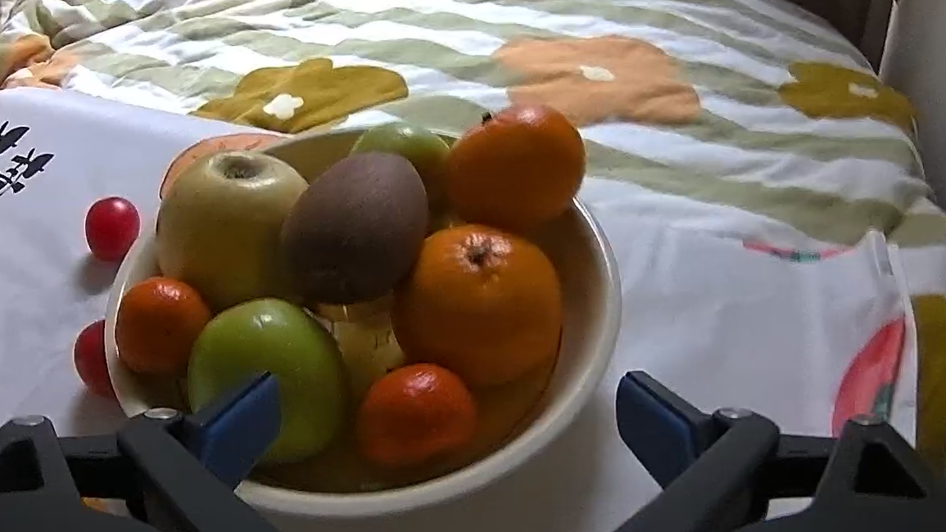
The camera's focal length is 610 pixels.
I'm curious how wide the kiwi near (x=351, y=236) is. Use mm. 51 mm.
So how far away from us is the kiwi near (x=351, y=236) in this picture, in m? 0.195 m.
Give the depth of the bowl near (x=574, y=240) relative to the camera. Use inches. 9.5 in.
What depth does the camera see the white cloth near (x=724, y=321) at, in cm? 24.9 cm.
